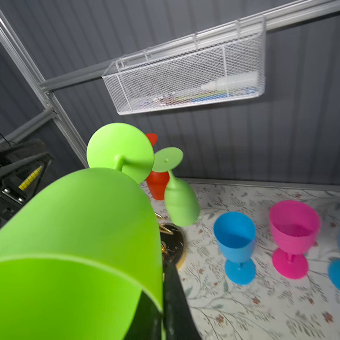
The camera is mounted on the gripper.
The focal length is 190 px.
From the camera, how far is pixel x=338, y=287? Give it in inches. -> 16.6 inches
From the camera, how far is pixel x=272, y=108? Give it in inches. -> 20.8 inches
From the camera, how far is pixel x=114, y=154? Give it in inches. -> 7.1 inches
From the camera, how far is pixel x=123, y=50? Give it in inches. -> 22.1 inches
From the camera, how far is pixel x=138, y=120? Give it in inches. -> 28.5 inches
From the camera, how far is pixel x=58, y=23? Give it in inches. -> 22.8 inches
